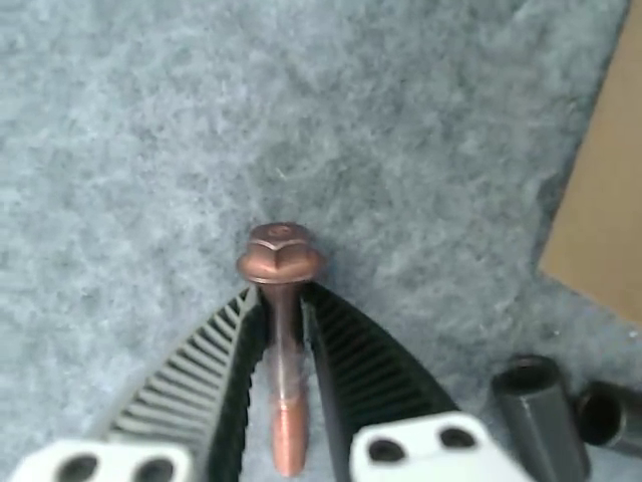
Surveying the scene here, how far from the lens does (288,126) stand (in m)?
0.109

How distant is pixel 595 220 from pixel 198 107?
9.5 cm

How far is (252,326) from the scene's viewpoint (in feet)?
0.341

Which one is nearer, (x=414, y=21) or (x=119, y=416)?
(x=119, y=416)

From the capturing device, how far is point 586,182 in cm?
10.8

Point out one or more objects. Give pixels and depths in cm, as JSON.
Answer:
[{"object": "copper bolt", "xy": [282, 263], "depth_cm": 10.3}]

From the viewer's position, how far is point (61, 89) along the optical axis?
4.14 inches

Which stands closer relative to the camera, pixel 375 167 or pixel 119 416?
pixel 119 416

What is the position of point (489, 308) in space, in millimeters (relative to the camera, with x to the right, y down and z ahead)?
(46, 18, 124)

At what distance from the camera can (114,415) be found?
0.080m

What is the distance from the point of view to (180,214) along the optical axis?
11.4cm

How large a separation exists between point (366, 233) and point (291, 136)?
31 millimetres

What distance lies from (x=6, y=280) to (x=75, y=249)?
0.84 inches

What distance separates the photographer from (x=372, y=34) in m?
0.104

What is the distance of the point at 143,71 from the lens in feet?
0.342

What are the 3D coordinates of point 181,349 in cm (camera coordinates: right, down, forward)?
(-2.9, 2.2, 9.5)

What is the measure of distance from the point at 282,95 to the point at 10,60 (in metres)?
0.062
